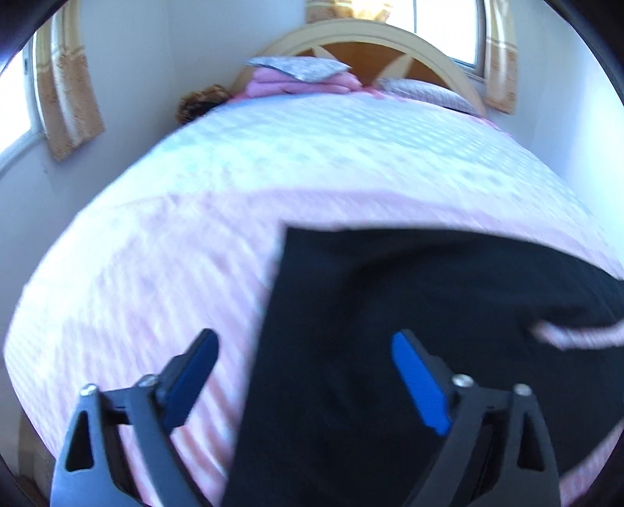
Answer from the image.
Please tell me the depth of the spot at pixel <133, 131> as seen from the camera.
around 100.9 centimeters
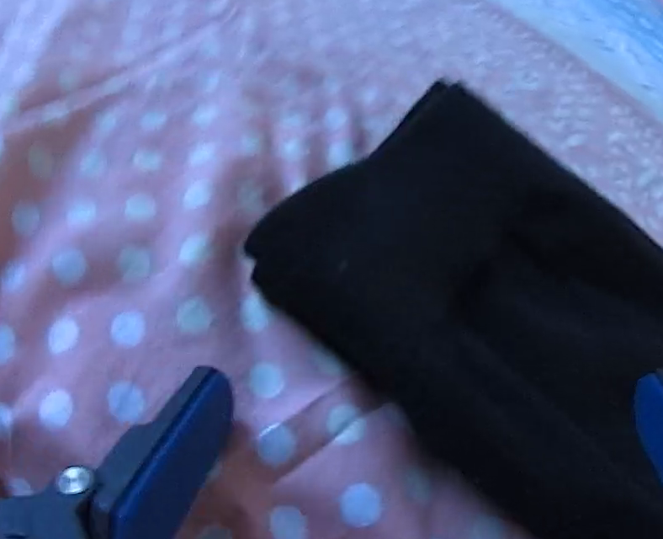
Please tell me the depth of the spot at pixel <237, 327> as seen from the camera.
around 13.6 centimeters
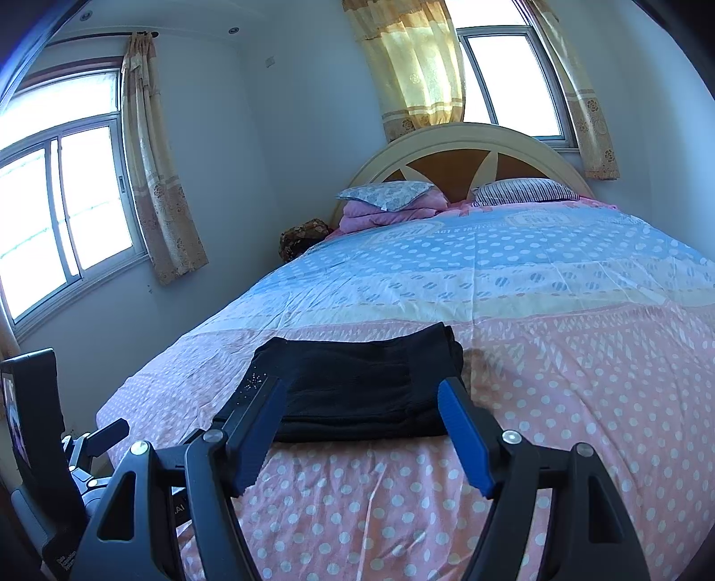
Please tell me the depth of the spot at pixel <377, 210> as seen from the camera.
around 134.4 centimeters
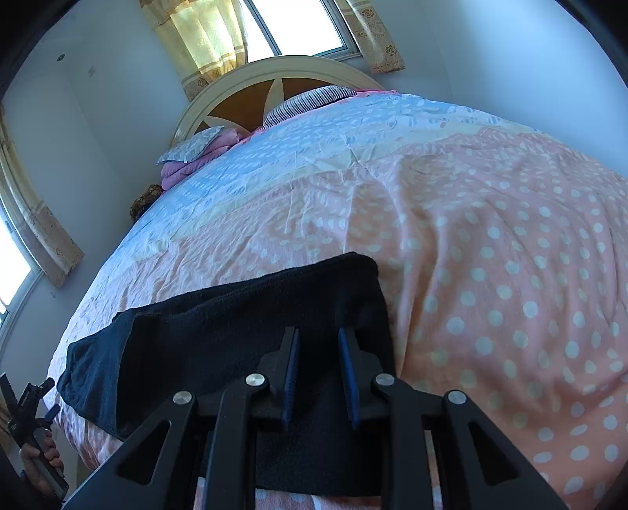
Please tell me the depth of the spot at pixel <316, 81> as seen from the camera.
around 131.1 centimeters
